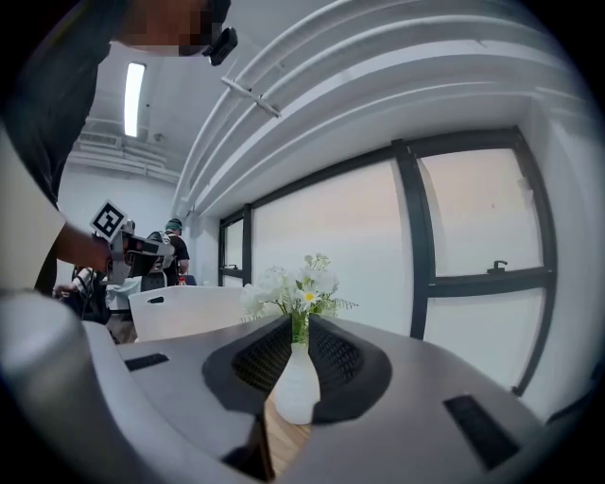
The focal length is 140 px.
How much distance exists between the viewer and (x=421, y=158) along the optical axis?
2.076 feet

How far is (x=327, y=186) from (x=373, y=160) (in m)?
0.394

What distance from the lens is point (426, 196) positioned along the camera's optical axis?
2.024 ft

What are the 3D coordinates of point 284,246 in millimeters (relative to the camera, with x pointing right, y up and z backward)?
(-170, -19, -1326)

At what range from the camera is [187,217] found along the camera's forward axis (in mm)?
2286

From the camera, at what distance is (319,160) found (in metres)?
0.945

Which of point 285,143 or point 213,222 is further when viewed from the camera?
point 213,222

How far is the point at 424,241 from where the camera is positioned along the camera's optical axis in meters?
0.613

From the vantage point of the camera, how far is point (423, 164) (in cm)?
62.9

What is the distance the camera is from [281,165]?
99.4 cm

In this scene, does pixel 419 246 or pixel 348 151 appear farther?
pixel 348 151

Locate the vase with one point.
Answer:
[294,387]

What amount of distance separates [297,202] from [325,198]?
0.290 m

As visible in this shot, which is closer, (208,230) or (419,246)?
(419,246)

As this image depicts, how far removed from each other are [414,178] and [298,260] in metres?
1.011

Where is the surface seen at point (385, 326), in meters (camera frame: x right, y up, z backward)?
(0.512, -0.510, -0.743)

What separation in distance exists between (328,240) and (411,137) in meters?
0.890

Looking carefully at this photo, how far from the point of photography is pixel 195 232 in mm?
2361
